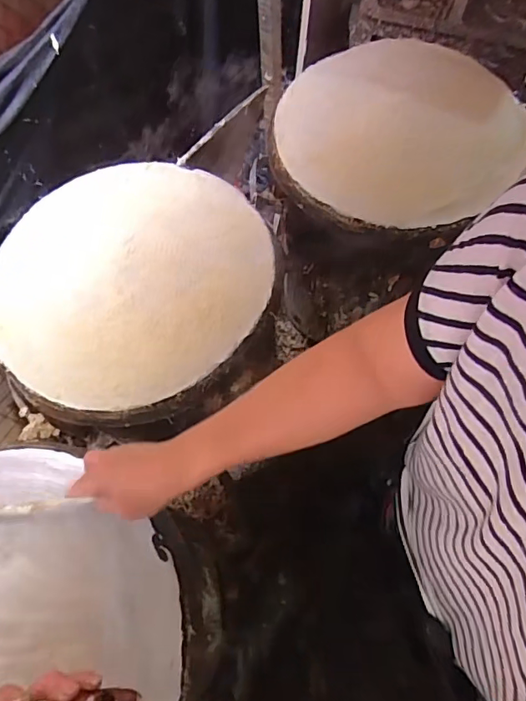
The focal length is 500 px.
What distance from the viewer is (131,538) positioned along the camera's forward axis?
20.70 inches

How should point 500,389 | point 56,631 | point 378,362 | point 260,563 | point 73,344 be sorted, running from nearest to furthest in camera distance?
point 500,389
point 378,362
point 56,631
point 73,344
point 260,563

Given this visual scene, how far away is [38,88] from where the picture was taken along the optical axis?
112.6 cm

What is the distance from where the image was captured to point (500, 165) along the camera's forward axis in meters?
0.677

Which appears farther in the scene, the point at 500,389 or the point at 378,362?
the point at 378,362

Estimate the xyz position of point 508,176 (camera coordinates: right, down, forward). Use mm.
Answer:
(332, -238, 663)

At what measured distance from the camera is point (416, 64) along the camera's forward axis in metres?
0.761

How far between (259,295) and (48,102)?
0.923 m

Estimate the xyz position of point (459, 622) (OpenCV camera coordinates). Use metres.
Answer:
(0.151, 0.208, 0.403)

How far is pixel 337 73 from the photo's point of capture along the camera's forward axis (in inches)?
29.76

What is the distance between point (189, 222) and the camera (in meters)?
0.678

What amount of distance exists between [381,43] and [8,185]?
931 millimetres

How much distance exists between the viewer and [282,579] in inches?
50.65

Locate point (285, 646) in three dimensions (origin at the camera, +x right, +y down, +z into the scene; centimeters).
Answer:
(5.2, 69.2, 123.8)

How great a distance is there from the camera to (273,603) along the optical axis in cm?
127.1

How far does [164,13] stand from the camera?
130.0 centimetres

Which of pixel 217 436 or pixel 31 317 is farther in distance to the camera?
pixel 31 317

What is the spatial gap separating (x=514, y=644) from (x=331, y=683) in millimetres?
1066

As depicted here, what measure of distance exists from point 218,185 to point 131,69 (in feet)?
2.910

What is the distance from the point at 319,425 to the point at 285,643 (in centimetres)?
100.9

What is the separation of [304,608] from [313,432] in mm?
976

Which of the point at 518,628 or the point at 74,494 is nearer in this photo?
the point at 518,628

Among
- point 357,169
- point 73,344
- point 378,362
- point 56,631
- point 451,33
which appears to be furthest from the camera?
point 451,33
